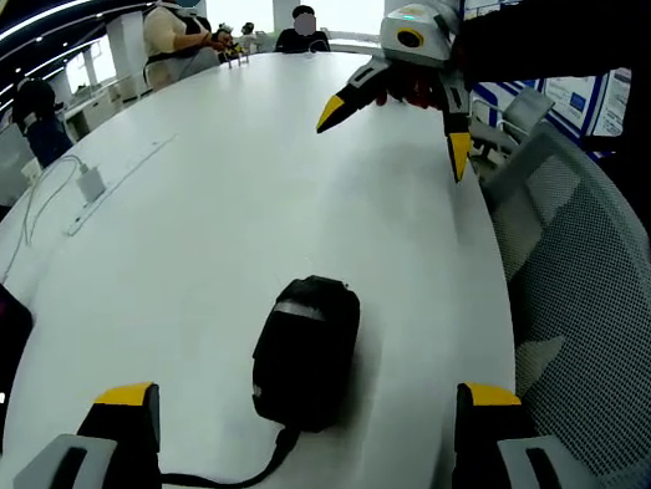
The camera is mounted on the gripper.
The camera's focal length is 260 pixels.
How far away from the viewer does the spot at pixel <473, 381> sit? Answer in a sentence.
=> Looking through the camera, the spot at pixel <473, 381> is about 171 millimeters away.
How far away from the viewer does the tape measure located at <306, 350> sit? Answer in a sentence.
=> Looking through the camera, the tape measure located at <306, 350> is about 106 millimeters away.
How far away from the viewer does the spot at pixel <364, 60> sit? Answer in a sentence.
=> Looking through the camera, the spot at pixel <364, 60> is about 1205 millimeters away.
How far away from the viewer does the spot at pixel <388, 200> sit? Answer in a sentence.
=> Looking through the camera, the spot at pixel <388, 200> is about 314 millimeters away.
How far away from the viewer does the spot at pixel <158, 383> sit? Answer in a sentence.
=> Looking through the camera, the spot at pixel <158, 383> is about 158 millimeters away.
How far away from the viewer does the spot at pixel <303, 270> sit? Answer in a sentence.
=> Looking through the camera, the spot at pixel <303, 270> is about 242 millimeters away.
